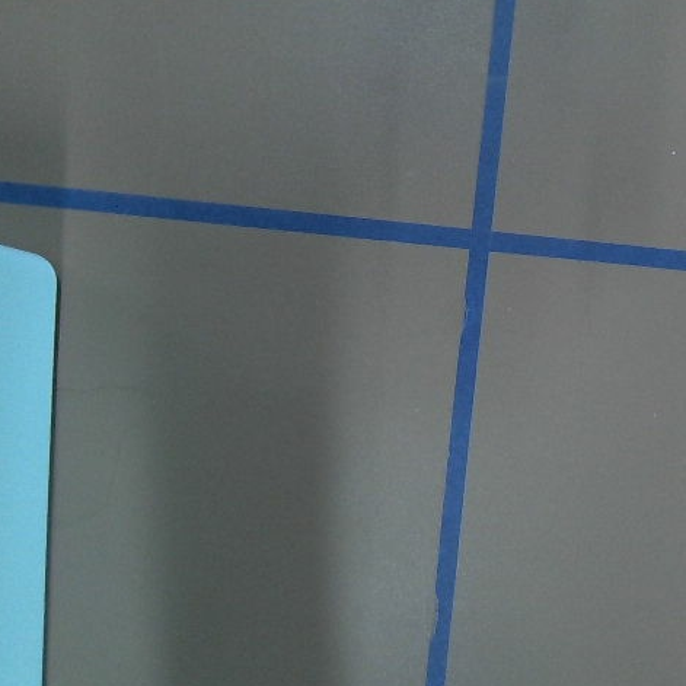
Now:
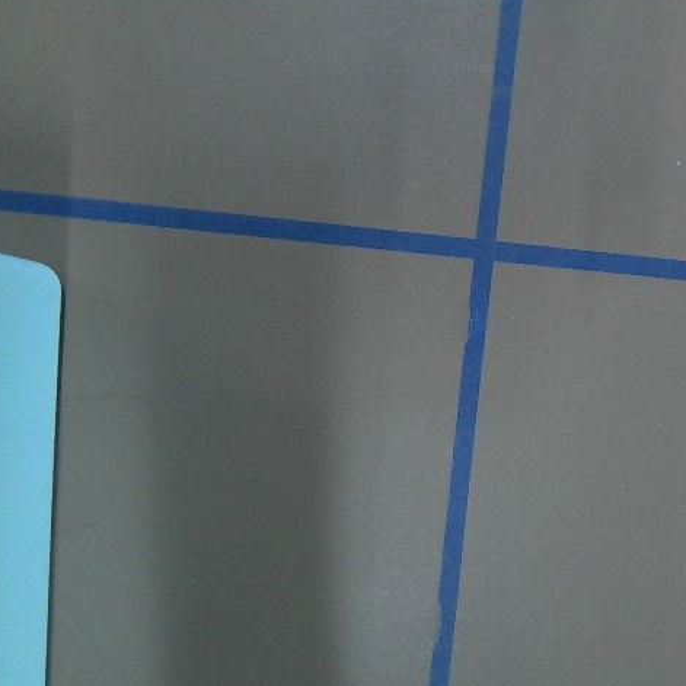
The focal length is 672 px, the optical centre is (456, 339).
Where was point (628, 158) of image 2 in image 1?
[623, 147]
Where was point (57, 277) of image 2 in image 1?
[52, 268]
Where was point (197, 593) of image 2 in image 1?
[193, 585]
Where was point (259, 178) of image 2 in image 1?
[255, 169]
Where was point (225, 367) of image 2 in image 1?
[220, 358]
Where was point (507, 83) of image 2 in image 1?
[502, 73]
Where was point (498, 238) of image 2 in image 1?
[494, 228]
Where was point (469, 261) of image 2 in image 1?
[465, 251]
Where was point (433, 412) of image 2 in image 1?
[429, 403]
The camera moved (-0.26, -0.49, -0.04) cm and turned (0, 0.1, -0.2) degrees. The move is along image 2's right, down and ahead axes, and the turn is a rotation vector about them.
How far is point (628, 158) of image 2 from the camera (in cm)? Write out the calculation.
In image 1: (623, 147)
Lens distortion: small
Corrected for the turn = (623, 147) rotated by (0, -0.1, 0.2) degrees = (622, 148)
Disparity in y = 148 - 158 = -10 px
Pixels from centre = 148 - 339 = -191 px
Depth = (focal length * move down - pixels from centre * move ahead) / disparity = (672 * (-0.49) - (-191) * (-0.04)) / (-10) = (-329.28 - 7.64) / (-10) = -336.92 / (-10) = 33.7 cm
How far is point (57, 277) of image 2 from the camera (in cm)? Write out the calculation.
In image 1: (52, 268)
Lens distortion: small
Corrected for the turn = (52, 268) rotated by (0, -0.1, 0.2) degrees = (51, 267)
Disparity in y = 267 - 277 = -10 px
Pixels from centre = 267 - 339 = -72 px
Depth = (focal length * move down - pixels from centre * move ahead) / disparity = (672 * (-0.49) - (-72) * (-0.04)) / (-10) = (-329.28 - 2.88) / (-10) = -332.16 / (-10) = 33.2 cm
